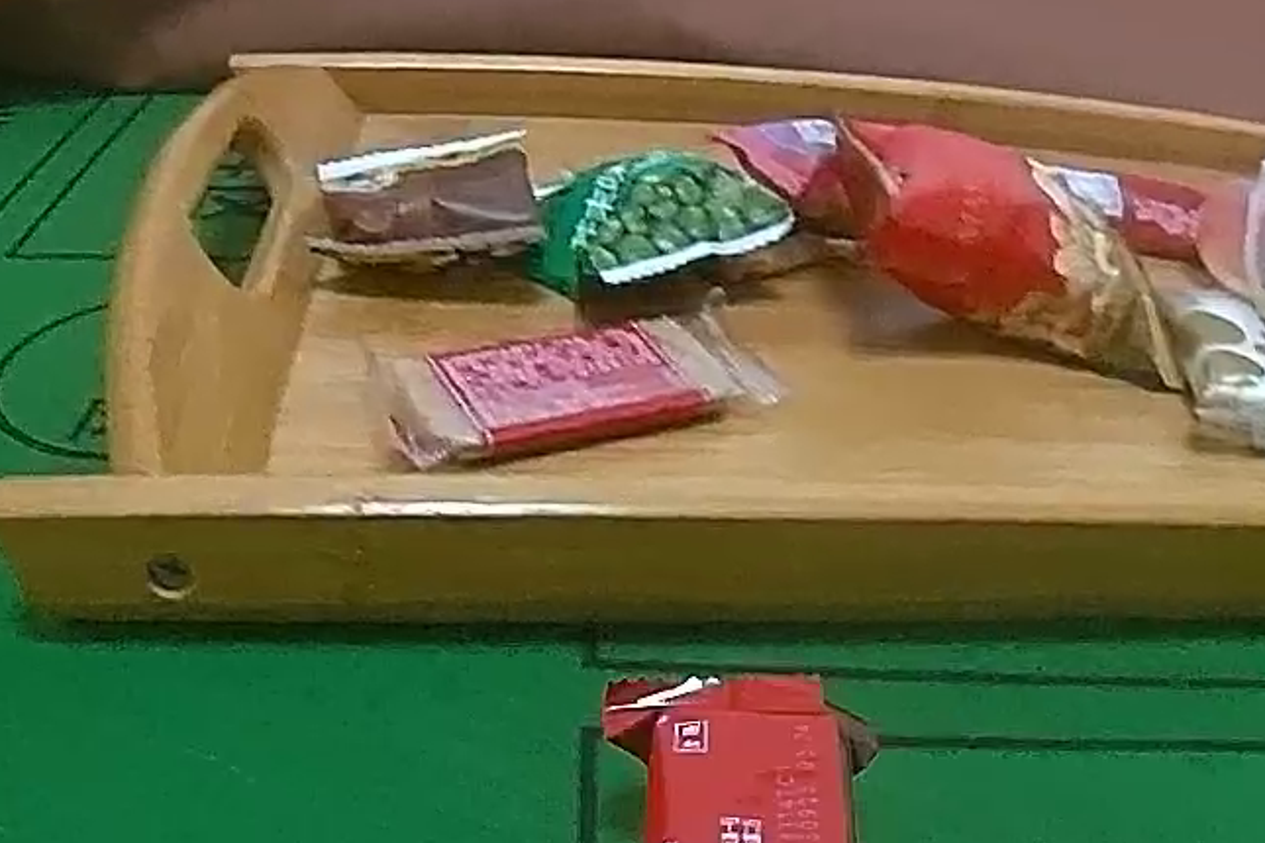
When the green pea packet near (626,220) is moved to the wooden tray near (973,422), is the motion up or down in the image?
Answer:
down
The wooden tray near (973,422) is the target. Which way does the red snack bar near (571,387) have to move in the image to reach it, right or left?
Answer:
right
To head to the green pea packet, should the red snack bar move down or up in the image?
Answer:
up
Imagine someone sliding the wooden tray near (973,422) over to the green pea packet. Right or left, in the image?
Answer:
left
